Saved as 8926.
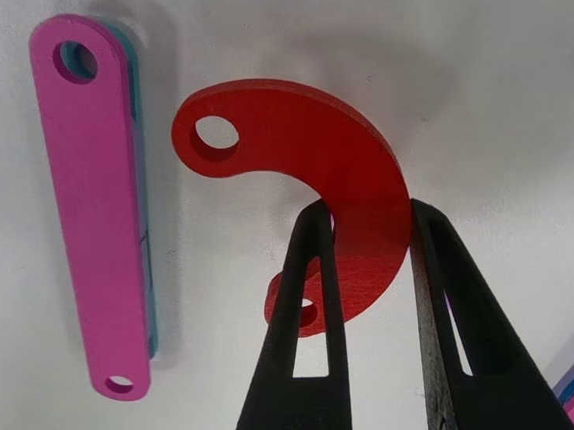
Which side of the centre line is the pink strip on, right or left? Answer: left
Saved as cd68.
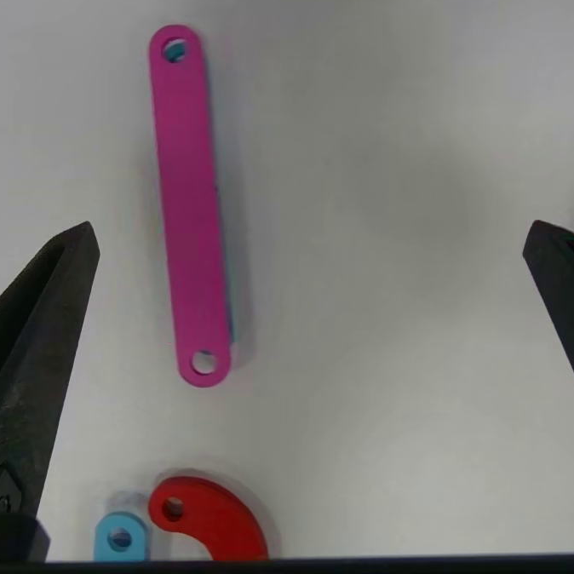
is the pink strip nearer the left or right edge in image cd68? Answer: left
